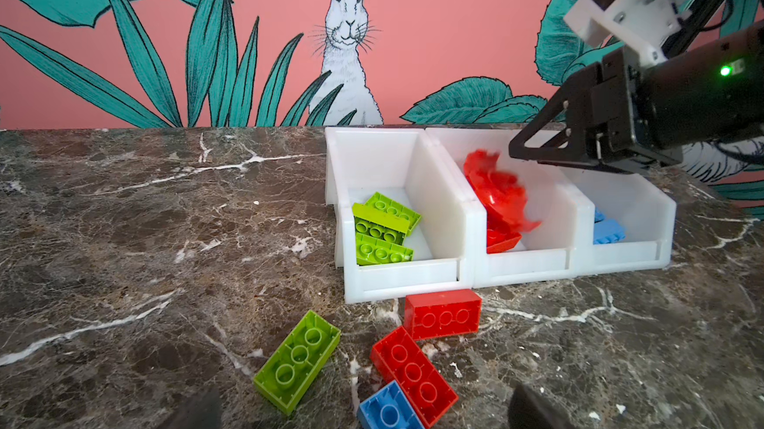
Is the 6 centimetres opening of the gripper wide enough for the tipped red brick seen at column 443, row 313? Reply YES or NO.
YES.
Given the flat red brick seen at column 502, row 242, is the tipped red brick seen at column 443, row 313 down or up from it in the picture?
Down.
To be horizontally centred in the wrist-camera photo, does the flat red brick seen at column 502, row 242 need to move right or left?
Left.
